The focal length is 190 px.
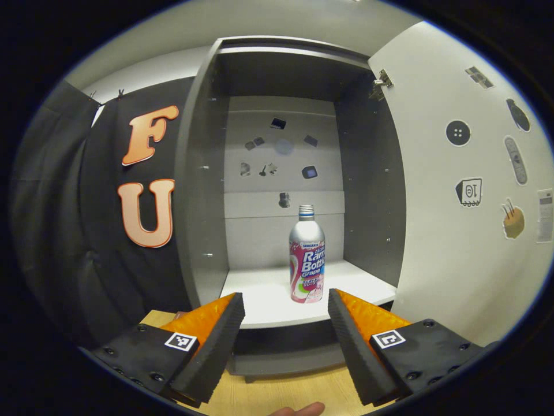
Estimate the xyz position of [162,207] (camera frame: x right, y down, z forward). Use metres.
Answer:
(-0.491, -0.007, 0.691)

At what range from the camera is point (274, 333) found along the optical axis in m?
0.44

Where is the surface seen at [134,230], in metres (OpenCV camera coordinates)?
(-0.661, 0.113, 0.666)

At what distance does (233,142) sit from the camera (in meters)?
0.55

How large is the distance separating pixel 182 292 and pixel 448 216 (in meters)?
0.96

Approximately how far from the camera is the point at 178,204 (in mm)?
218

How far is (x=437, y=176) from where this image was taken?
0.21 meters

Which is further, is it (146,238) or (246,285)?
(146,238)

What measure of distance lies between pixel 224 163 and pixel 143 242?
22.14 inches

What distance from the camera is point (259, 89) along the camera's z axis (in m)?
0.50

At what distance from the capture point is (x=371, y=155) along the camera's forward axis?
0.42 m

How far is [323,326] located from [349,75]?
33.45 inches

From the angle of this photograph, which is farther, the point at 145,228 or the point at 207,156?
the point at 145,228

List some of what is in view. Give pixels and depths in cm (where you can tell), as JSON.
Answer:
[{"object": "bottle", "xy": [307, 255], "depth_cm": 30.9}, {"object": "open cabinet", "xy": [284, 75], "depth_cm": 40.3}, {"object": "white shelf", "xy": [261, 300], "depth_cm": 34.4}, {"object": "cabinet door", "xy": [469, 190]}]

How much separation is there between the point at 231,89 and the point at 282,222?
0.52 m

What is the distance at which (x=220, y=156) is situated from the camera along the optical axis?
1.546 feet

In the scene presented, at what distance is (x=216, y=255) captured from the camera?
1.269 feet

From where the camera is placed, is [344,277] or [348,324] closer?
[348,324]
